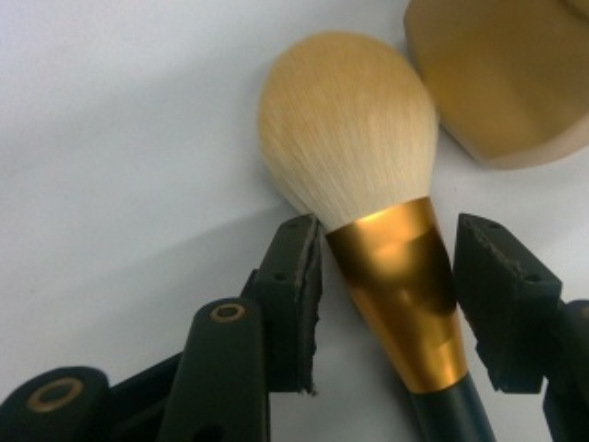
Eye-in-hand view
Input: Camera-to-gold ferrule seen at (389,253) range?
Output: 8.6 cm
Input: Grasp planning: width of the gold ferrule seen at (389,253)?
Output: 2.2 cm
Input: how big is the gold ferrule seen at (389,253) lengthwise
Output: 4.1 cm
